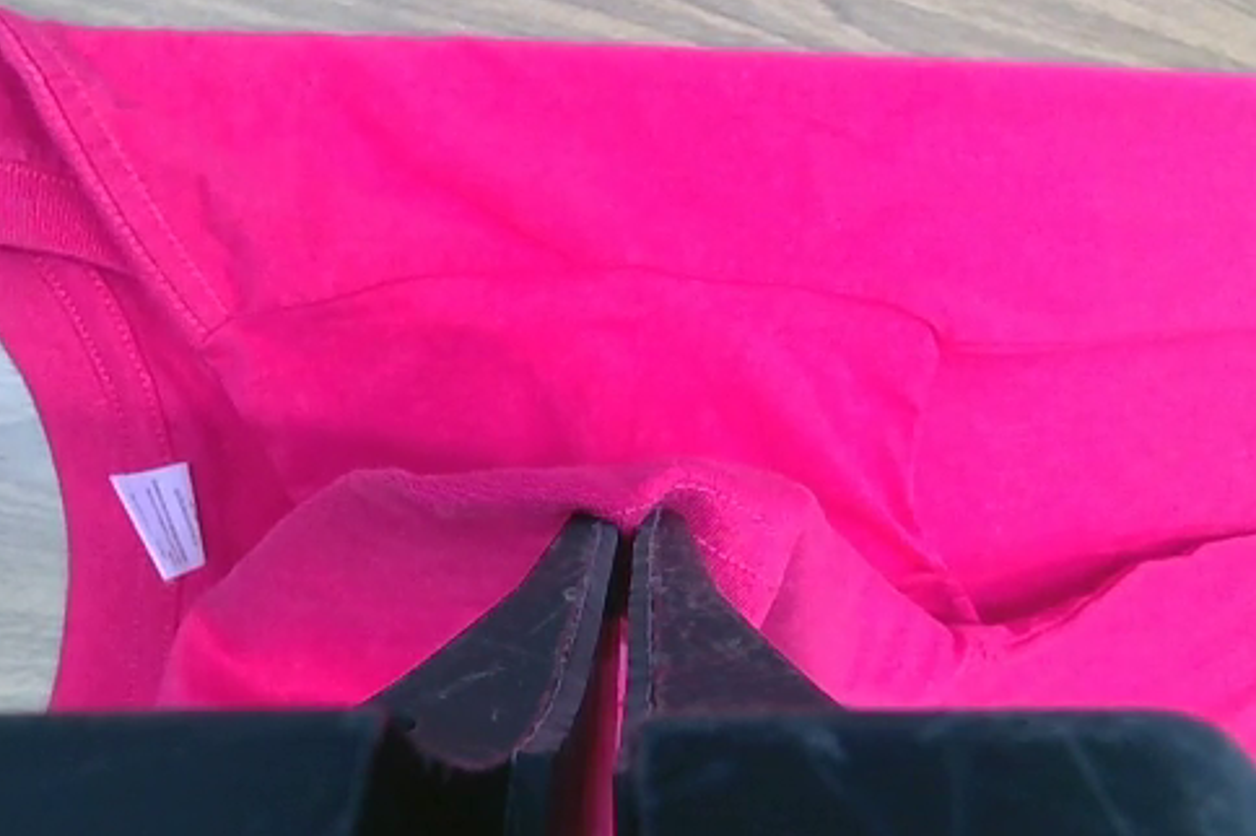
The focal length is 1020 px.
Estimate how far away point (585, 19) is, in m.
0.291
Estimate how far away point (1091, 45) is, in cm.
35.4
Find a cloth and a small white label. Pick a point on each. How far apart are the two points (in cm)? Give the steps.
Cloth: at (1036, 385), depth ≈ 34.0 cm
Small white label: at (159, 502), depth ≈ 23.5 cm
Gap across the image ≈ 24.4 cm
Depth gap = 34.0 − 23.5 = 10.5 cm
Distance = √(gap across the image² + depth gap²) = √(24.4² + 10.5²) = 26.6 cm
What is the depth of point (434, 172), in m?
0.268
